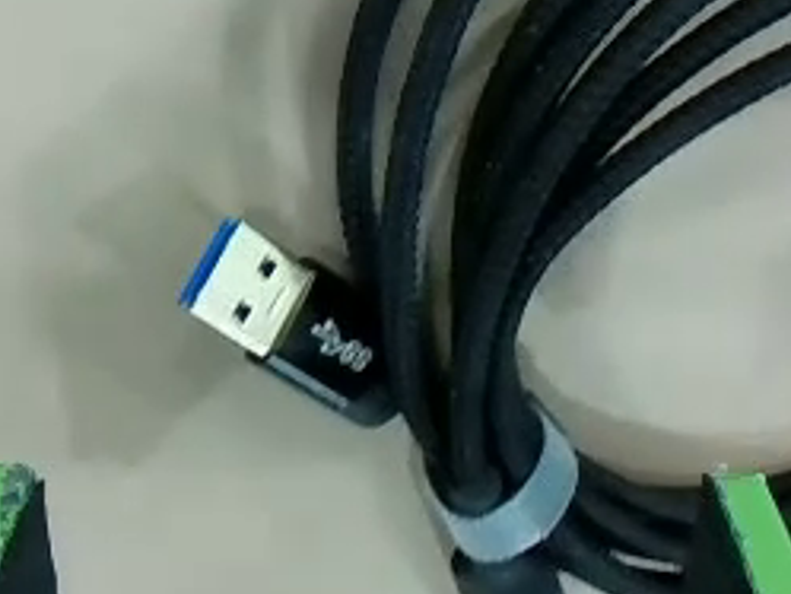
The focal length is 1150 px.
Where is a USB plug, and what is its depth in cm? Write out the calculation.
Position in the image: (268, 300)
Endpoints: (273, 372), (333, 275)
Size in pixels = sqrt((333 - 273)^2 + (372 - 275)^2) = 114 px
Physical size: about 1.4 cm
Distance from the camera = focal length * physical size / size in pixels = 1150 * 1.4 / 114 = 14.1 cm
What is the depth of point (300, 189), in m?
0.15
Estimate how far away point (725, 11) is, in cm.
12.6
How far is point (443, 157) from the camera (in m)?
0.14
